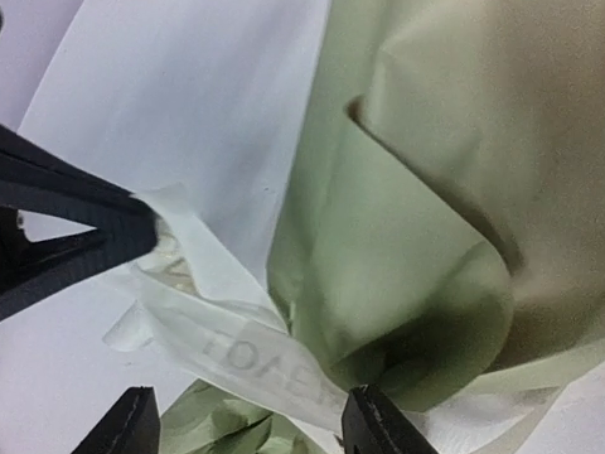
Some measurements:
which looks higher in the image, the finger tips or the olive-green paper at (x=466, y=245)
the olive-green paper at (x=466, y=245)
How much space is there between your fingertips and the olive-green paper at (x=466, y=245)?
7.1cm
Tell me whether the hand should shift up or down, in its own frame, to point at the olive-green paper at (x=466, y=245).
up
